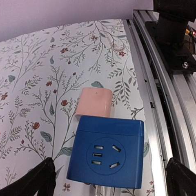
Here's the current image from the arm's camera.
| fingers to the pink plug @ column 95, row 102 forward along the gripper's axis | 0.09 metres |
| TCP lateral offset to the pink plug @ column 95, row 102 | left 0.02 metres |
